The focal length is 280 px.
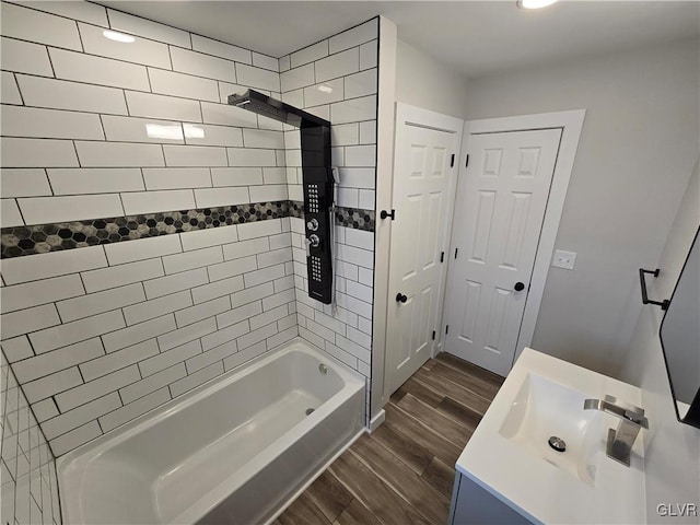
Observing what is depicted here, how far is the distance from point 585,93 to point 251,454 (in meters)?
2.84

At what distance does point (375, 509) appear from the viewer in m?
1.42

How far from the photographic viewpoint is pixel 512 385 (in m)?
1.17

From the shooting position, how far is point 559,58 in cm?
155

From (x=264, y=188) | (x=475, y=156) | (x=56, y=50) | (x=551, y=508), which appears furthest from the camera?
(x=475, y=156)

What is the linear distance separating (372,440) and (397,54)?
2237 millimetres

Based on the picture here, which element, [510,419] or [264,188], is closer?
[510,419]

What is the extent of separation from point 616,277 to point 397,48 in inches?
69.7

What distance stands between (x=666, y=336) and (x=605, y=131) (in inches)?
48.4

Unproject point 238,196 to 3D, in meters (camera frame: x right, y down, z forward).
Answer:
(-0.63, -0.38, 1.59)

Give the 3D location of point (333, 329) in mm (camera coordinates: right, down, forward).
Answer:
(-113, 448, 1855)

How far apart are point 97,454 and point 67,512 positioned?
0.24 metres

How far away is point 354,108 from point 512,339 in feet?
6.45

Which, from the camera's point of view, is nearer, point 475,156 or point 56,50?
point 56,50

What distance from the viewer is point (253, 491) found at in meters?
1.24

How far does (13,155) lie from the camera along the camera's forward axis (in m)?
0.98

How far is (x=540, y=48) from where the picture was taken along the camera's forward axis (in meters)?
1.43

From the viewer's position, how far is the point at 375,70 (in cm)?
124

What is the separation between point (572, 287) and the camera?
179 centimetres

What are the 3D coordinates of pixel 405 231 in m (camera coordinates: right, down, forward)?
(0.36, -0.20, 1.79)

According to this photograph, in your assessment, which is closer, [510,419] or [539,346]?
[510,419]

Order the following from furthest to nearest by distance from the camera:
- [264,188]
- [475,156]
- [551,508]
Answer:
[475,156]
[264,188]
[551,508]

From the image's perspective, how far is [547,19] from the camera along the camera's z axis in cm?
115
